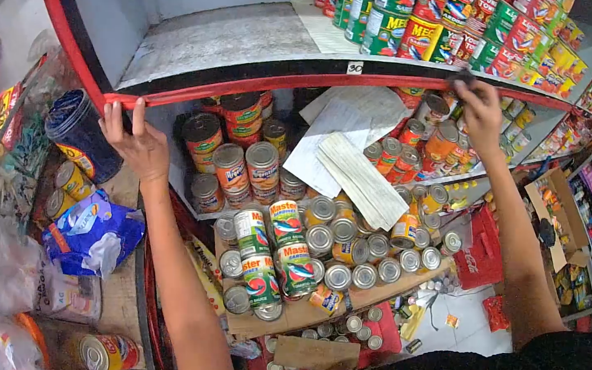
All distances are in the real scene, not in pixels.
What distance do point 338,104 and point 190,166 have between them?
1.189 feet

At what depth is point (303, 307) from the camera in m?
0.473

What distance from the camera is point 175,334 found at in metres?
0.231

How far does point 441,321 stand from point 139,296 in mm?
1545

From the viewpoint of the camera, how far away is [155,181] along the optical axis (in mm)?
328

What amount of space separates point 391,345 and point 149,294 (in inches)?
32.66

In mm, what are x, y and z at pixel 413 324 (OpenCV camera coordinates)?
(672, 799, 1173)

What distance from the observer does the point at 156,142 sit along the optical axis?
1.007 ft

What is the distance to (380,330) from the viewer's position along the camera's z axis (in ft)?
2.558

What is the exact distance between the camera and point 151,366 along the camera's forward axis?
239mm

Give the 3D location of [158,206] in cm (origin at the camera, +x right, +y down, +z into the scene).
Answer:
(-19.2, 2.9, 31.5)

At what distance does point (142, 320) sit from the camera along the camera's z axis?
0.894ft

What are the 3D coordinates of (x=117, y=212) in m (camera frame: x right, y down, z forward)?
(-0.251, 0.037, 0.289)

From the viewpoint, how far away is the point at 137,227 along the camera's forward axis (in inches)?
12.63

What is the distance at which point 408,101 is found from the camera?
54.0 centimetres

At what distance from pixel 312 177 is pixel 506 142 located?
0.837 meters

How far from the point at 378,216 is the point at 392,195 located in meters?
0.054
